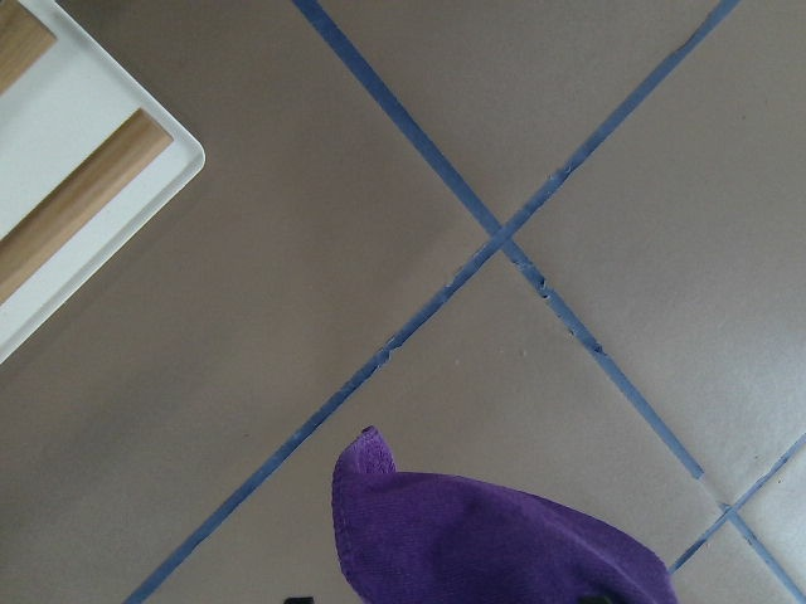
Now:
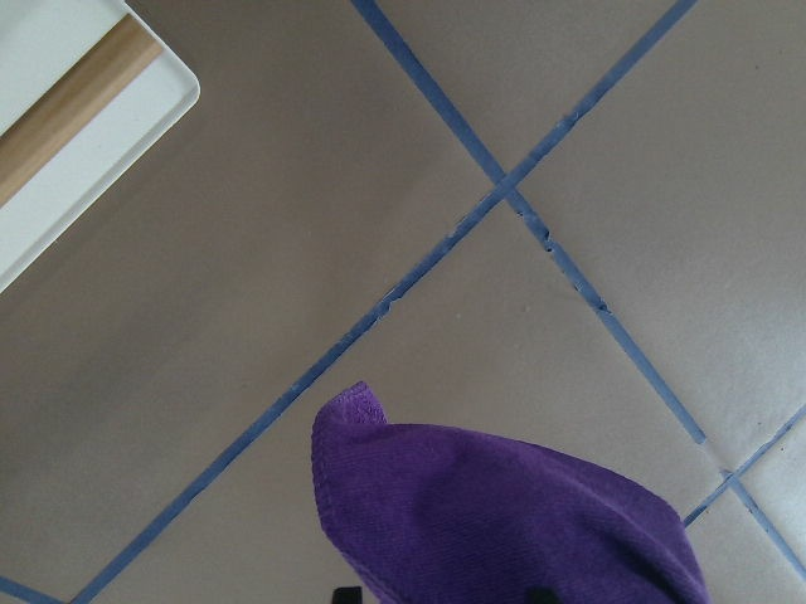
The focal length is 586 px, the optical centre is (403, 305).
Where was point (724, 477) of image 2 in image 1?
[723, 510]
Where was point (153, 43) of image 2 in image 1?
[163, 135]
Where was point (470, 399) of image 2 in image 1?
[469, 442]
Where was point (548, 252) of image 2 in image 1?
[544, 298]
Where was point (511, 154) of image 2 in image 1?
[506, 206]
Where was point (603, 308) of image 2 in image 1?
[599, 351]
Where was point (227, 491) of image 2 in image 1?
[230, 538]
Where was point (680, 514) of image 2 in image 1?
[678, 552]
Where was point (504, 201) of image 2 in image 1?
[500, 252]
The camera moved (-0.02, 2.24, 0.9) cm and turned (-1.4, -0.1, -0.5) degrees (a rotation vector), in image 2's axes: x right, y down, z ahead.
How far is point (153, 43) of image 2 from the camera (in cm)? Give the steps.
In image 1: (163, 135)
Lens distortion: small
Without the rotation = (163, 135) rotated by (1.4, 0.1, 0.5) degrees = (164, 117)
Parallax in y = 117 - 43 = 74 px
Pixels from centre = 117 - 305 = -188 px
Depth = (focal length * move down - pixels from centre * move ahead) / parallax = (586 * 2.24 - (-188) * 0.9) / 74 = (1312.64 - (-169.2)) / 74 = 1481.84 / 74 = 20.0 cm
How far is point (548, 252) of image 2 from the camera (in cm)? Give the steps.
In image 1: (544, 298)
Lens distortion: small
Without the rotation = (544, 298) rotated by (1.4, 0.1, 0.5) degrees = (545, 285)
Parallax in y = 285 - 252 = 33 px
Pixels from centre = 285 - 305 = -20 px
Depth = (focal length * move down - pixels from centre * move ahead) / parallax = (586 * 2.24 - (-20) * 0.9) / 33 = (1312.64 - (-18)) / 33 = 1330.64 / 33 = 40.3 cm
